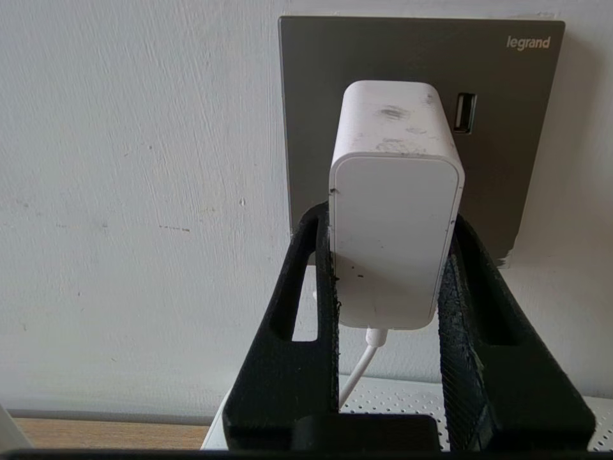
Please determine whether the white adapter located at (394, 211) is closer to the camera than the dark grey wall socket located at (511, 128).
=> yes
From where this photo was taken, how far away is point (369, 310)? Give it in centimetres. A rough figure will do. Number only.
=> 12
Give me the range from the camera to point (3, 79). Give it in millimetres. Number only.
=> 163
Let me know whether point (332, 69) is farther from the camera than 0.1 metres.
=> yes
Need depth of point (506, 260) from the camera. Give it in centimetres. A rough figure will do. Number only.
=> 16
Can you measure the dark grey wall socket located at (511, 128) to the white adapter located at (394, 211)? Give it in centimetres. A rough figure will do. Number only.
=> 7
